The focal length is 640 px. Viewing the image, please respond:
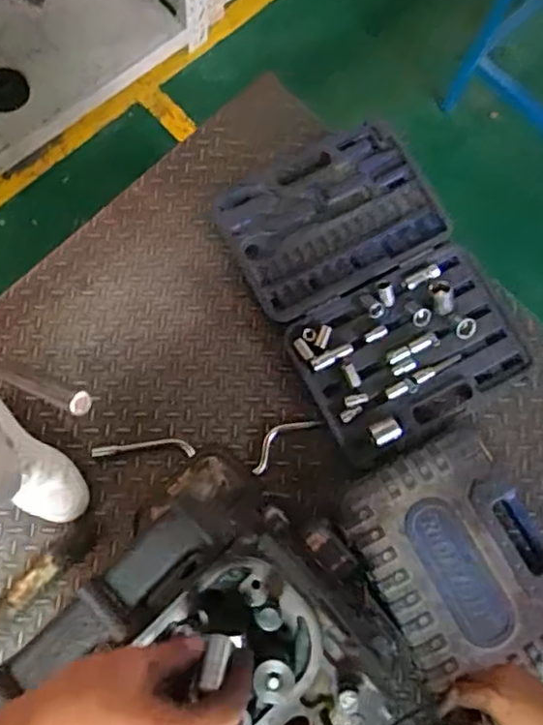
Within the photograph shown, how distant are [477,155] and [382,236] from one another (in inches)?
45.08

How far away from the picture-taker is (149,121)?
79.43 inches

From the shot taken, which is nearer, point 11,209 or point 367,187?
point 367,187

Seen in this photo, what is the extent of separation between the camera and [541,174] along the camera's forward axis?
2.05 meters

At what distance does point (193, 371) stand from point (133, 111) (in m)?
1.23

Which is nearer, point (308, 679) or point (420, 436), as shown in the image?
point (308, 679)

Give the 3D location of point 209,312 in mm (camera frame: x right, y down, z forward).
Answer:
(-113, -92, 1155)

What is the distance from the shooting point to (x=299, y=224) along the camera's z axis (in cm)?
116.7

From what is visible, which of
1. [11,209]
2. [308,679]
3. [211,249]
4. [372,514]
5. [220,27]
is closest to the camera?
[308,679]

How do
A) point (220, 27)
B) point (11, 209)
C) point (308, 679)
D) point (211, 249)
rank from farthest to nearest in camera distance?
point (220, 27), point (11, 209), point (211, 249), point (308, 679)

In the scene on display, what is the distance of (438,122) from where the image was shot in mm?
2080

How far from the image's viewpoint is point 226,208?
1.17 m

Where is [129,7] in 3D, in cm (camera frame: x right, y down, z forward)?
(-45.1, -112.8, 197.3)

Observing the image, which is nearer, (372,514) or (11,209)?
(372,514)

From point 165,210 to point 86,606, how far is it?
32.31 inches

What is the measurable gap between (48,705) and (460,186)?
85.72 inches

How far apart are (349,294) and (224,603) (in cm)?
71.3

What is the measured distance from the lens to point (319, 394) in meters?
1.12

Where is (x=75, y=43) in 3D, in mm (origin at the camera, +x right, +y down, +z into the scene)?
(-612, -1001, 1943)

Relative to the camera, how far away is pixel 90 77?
6.295 feet

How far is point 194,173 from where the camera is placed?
1212 millimetres

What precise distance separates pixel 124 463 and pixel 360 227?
1.964 feet

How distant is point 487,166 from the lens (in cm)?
212.9
